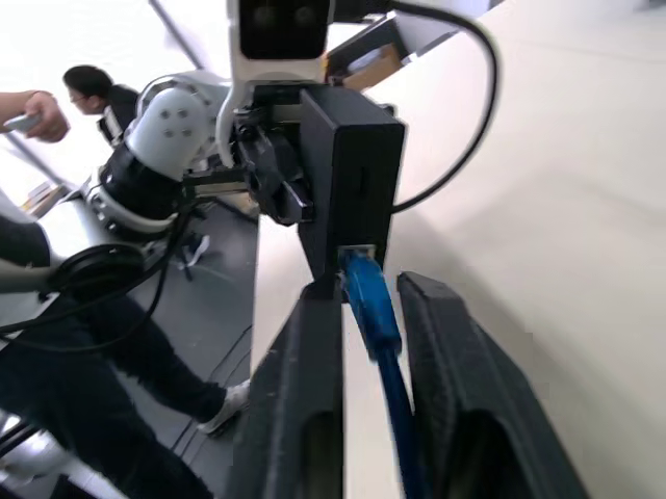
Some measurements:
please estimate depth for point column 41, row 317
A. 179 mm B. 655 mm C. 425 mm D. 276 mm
D
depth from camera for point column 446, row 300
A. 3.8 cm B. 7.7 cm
B
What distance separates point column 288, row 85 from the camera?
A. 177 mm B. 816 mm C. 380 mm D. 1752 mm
A
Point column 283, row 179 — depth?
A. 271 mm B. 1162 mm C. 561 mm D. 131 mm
D
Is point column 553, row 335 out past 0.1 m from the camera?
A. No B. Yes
B
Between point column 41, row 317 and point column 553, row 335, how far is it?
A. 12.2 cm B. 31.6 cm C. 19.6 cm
B
